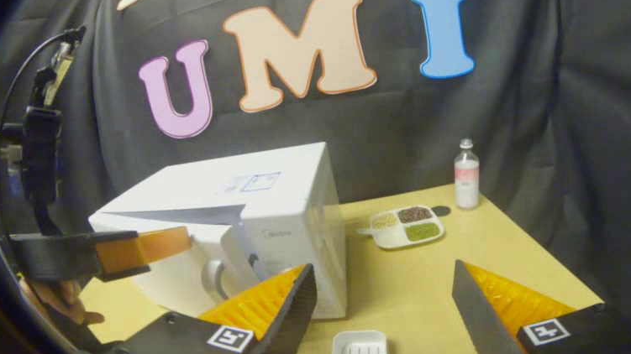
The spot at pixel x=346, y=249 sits 0.570 metres from the camera.
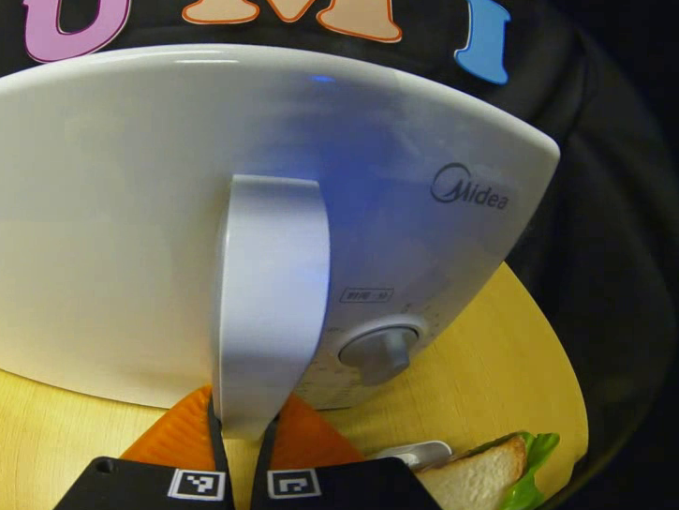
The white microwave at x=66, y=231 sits 0.057 metres from the camera.
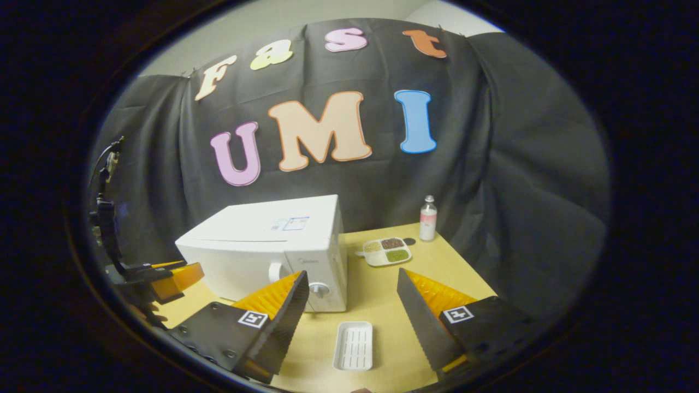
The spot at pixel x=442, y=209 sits 0.727 metres from the camera.
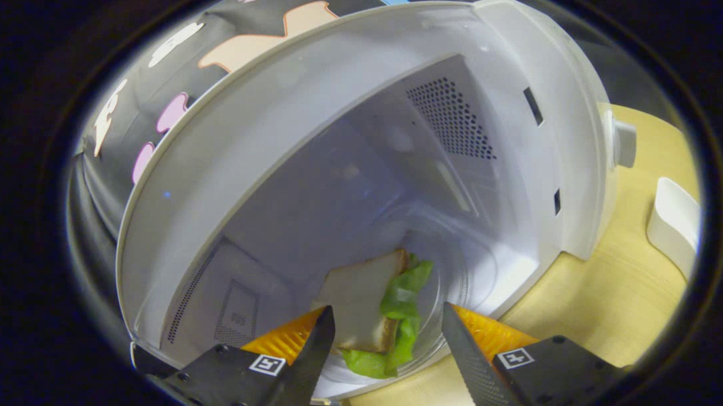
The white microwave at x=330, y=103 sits 0.054 metres from the camera.
